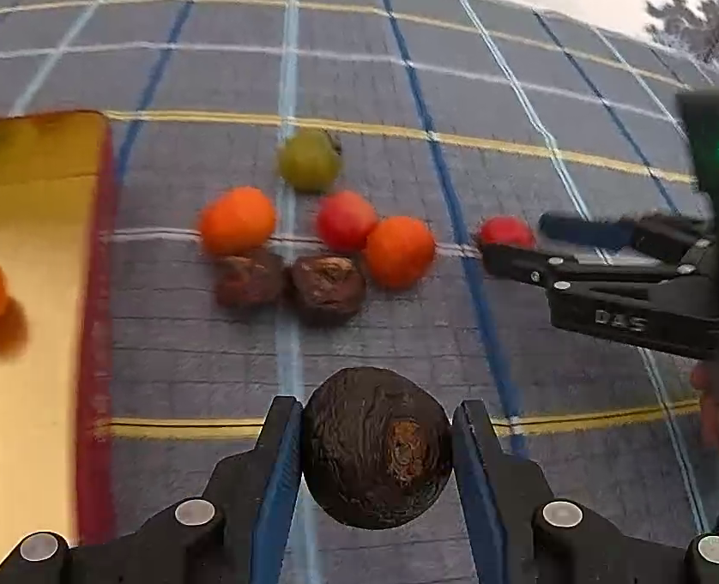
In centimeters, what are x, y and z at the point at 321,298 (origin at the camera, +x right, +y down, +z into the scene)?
(-1.7, 0.3, 24.1)

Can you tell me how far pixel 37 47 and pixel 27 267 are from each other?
26.6 centimetres

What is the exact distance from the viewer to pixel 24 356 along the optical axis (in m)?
0.22

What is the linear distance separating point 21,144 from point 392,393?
0.27 m

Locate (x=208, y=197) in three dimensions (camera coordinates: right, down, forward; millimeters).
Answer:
(-88, -54, 295)

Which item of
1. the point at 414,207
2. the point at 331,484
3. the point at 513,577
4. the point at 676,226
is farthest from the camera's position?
the point at 414,207

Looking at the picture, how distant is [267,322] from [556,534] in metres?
0.20

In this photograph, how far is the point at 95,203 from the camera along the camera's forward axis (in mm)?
215

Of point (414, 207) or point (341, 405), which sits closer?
point (341, 405)

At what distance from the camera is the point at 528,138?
395 millimetres

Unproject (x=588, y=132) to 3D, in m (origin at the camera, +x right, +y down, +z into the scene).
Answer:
(0.203, -0.141, 0.424)

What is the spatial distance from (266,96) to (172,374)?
0.23m

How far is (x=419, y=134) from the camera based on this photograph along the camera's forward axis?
368mm

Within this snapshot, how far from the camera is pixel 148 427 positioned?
20.9cm

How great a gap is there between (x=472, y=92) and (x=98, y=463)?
39.4 centimetres

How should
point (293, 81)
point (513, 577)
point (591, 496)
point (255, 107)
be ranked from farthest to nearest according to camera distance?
point (293, 81) → point (255, 107) → point (591, 496) → point (513, 577)

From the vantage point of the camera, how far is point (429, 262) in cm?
26.8

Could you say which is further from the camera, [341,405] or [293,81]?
[293,81]

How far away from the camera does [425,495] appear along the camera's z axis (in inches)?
4.46

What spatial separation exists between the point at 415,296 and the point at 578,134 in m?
0.26

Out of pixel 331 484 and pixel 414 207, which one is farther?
pixel 414 207

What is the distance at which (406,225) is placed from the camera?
0.855 feet

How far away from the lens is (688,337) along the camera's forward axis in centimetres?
17.5
